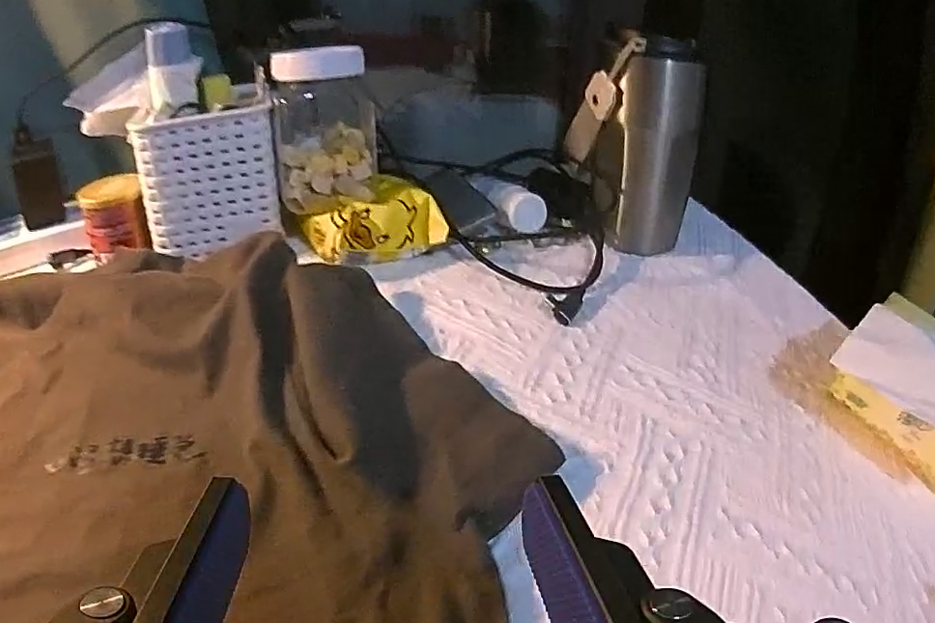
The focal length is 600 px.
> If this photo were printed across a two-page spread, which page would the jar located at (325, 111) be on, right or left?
left
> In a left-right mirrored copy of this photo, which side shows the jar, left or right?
right
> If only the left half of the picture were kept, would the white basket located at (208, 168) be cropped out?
no
